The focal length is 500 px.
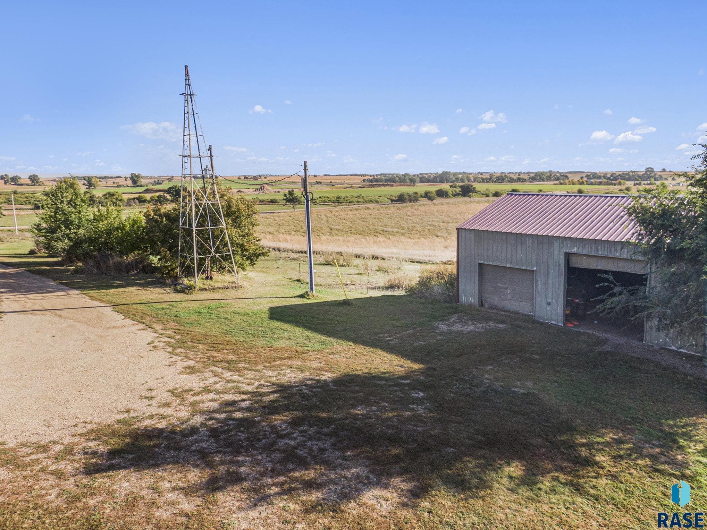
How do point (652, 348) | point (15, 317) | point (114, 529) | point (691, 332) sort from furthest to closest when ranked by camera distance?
point (15, 317), point (652, 348), point (691, 332), point (114, 529)

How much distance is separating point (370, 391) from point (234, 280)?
15453mm

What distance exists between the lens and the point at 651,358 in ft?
44.7

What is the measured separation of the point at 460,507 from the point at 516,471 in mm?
1414

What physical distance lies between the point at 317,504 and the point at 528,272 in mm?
13301

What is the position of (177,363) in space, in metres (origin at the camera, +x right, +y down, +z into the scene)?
(-4.61, 2.59, 13.24)

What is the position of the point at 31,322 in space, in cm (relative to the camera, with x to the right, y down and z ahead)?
(-1139, 203, 1782)

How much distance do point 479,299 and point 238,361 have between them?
10.2 metres

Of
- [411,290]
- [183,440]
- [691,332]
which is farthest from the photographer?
[411,290]

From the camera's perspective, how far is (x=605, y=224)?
1621cm

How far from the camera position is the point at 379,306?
2059 centimetres

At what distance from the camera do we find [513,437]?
356 inches

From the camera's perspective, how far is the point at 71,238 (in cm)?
3040

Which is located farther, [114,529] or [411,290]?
[411,290]

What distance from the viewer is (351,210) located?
77375mm

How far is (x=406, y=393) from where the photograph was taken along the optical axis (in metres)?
11.2

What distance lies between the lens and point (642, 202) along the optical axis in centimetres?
1292

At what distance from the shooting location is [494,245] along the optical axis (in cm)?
1875

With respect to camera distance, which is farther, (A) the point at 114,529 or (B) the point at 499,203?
(B) the point at 499,203

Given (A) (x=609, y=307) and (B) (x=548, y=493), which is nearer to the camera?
(B) (x=548, y=493)

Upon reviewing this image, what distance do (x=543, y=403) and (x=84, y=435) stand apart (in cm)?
895

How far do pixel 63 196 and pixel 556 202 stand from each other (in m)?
28.3

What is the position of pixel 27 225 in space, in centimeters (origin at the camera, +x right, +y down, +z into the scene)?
(-3991, -481, 6167)
